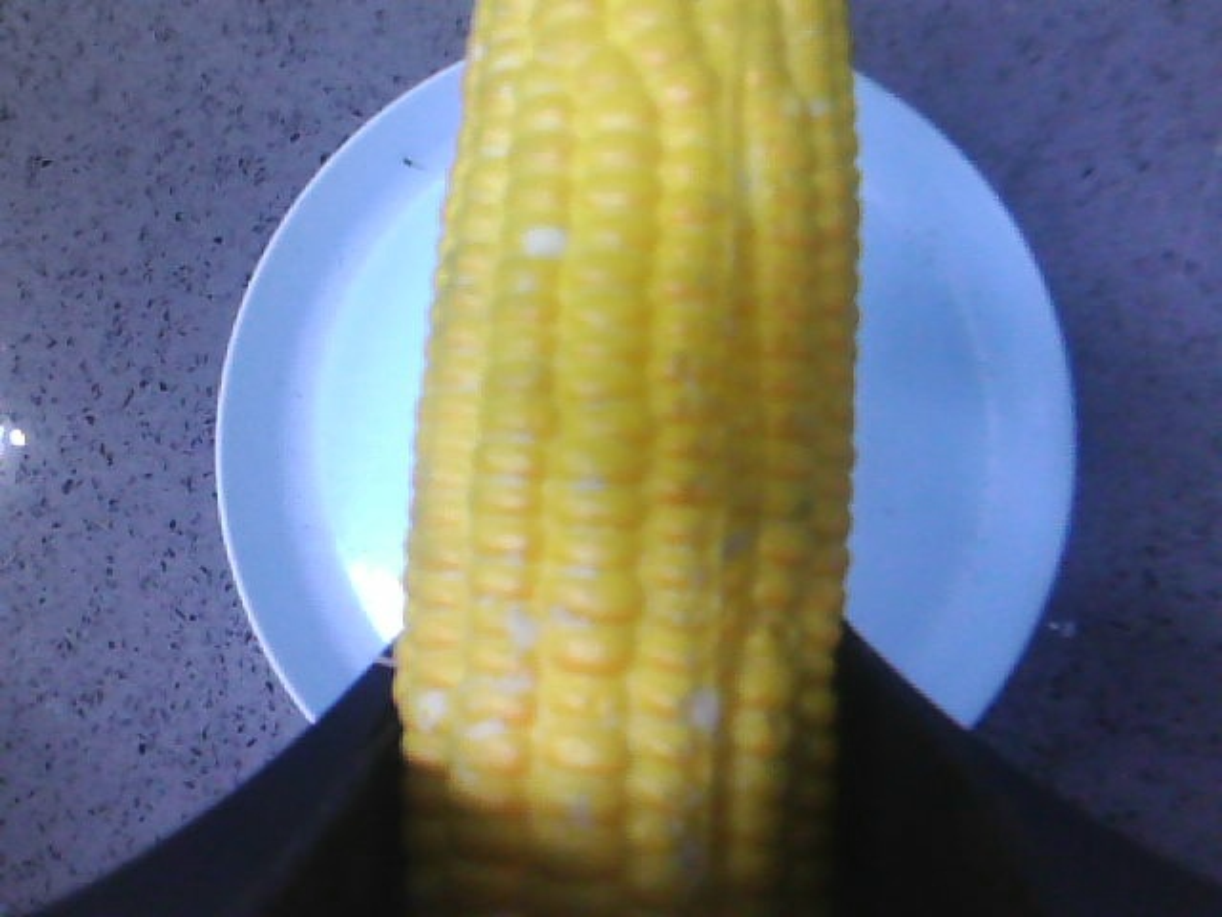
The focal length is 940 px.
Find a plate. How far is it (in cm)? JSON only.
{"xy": [965, 405], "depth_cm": 20.3}
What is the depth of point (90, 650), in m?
0.24
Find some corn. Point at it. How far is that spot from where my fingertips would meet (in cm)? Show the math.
Where the fingertips would meet: at (629, 694), depth ~ 11.7 cm
Corn: at (625, 574), depth ~ 7.9 cm
Ahead = object depth - fingertip depth = 7.9 - 11.7 = -3.8 cm
Right of the fingertips ~ -0.1 cm
Down from the fingertips ~ -2.0 cm
Straight-line distance = sqrt(ahead**2 + right**2 + down**2) = sqrt((-3.8)**2 + (-0.1)**2 + (-2.0)**2) = 4.3 cm
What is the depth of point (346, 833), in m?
0.07
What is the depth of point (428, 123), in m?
0.23
